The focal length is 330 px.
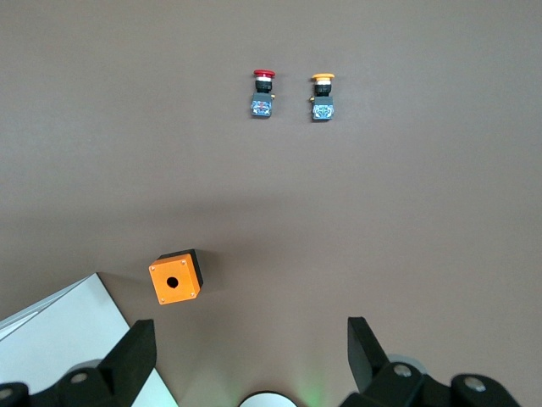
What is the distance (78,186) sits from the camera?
25.09 inches

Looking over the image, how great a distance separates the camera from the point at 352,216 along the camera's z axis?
631mm

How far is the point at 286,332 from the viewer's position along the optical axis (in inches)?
26.94

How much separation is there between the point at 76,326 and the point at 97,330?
0.051m

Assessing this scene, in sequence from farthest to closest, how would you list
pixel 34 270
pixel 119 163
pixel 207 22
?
pixel 34 270, pixel 119 163, pixel 207 22

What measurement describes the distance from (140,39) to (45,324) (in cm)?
49.8

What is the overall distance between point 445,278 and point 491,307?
0.116 meters

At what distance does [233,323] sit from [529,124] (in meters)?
0.681

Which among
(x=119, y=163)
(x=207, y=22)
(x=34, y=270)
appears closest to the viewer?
(x=207, y=22)

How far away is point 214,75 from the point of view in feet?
1.934

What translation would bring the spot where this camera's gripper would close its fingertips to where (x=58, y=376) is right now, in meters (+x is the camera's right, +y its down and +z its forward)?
(-0.304, 0.191, 0.311)

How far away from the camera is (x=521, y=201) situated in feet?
2.018

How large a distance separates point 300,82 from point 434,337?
22.80 inches

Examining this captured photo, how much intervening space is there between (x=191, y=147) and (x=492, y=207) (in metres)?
0.582

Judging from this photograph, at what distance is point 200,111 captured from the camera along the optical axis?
0.603 m

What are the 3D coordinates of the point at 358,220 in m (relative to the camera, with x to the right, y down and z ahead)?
(0.165, 0.029, 0.632)

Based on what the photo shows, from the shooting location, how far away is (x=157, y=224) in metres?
0.647

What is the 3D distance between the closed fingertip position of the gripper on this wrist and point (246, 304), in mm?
533

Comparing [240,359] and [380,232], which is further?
[240,359]

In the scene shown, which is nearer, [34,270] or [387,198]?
[387,198]

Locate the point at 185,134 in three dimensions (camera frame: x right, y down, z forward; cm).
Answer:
(-16.3, -13.2, 61.2)

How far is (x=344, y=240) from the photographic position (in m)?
0.641

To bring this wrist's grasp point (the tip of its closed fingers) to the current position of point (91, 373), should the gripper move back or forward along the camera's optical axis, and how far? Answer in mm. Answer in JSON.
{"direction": "back", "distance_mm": 58}

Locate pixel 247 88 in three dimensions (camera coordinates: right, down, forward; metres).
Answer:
(-0.046, -0.210, 0.592)

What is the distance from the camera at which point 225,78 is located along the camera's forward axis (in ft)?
1.935

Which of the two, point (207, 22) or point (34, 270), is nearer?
point (207, 22)

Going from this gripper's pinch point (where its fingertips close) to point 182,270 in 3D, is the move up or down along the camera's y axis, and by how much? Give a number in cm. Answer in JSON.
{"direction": "down", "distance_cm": 5.9}
